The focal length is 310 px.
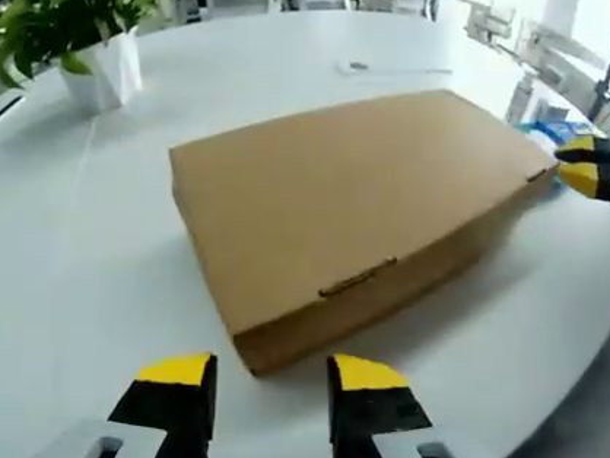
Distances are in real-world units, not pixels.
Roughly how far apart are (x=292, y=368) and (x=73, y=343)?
0.183 metres

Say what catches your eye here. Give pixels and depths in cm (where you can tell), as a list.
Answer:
- closed cardboard shoe box [352,196]: 16.7 cm
- potted plant [89,13]: 27.9 cm
- white round table [9,283]

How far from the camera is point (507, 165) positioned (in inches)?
7.86

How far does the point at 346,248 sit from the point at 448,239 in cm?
6.2

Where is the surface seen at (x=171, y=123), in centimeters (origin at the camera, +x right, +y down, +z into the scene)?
(-18.9, -15.1, 39.2)

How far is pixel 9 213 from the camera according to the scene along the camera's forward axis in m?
0.270

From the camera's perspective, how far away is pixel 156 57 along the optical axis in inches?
23.30

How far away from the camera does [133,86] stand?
0.448m

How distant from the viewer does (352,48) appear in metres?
0.622

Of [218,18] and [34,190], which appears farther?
[218,18]

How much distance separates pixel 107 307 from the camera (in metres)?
0.217

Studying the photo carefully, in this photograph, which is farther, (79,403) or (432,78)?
(432,78)

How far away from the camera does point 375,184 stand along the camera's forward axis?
17.4cm

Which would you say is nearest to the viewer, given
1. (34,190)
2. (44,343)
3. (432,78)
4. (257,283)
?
(257,283)

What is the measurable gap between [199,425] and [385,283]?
119 mm

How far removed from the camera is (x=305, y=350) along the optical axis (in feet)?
0.654

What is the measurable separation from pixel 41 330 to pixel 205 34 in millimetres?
820

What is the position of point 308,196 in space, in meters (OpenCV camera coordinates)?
(0.002, -0.018, 0.168)
